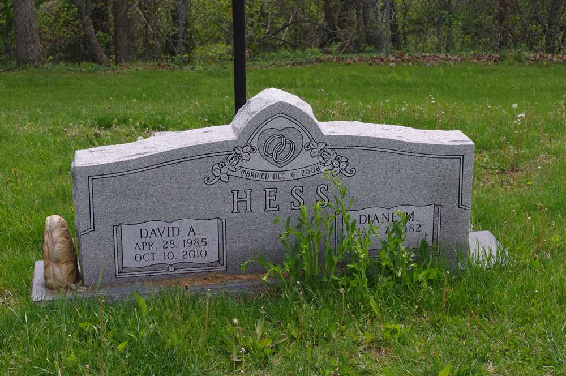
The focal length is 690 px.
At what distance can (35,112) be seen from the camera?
9.67 meters

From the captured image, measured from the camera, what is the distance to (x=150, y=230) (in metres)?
4.13

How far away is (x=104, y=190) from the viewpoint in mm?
3998

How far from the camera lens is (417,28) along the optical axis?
18953 millimetres

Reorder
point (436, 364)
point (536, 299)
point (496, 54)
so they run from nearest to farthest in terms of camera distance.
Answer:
1. point (436, 364)
2. point (536, 299)
3. point (496, 54)

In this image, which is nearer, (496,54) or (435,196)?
(435,196)

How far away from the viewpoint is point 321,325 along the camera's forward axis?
12.1 feet

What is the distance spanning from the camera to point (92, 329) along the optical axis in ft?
11.7

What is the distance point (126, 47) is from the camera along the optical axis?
18953 mm

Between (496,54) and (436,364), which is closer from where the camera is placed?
(436,364)

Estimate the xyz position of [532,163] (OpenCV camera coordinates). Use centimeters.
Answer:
(252, -25, 696)

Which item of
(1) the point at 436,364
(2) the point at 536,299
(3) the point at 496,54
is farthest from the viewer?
(3) the point at 496,54

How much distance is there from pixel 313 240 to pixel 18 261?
6.39 feet

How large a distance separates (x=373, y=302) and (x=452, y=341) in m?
0.48

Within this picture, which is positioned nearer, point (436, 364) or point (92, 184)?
point (436, 364)

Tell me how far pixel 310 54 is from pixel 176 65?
3184 millimetres

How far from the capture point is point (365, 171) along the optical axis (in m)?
4.27

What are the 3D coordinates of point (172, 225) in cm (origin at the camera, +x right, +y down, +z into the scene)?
(-66, 23, 414)

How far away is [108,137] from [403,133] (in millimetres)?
4321

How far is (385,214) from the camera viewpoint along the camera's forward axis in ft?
14.4

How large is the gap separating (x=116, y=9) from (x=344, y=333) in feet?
54.6

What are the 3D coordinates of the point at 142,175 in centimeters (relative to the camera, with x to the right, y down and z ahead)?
(-82, -7, 403)

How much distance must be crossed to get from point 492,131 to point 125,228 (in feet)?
17.1
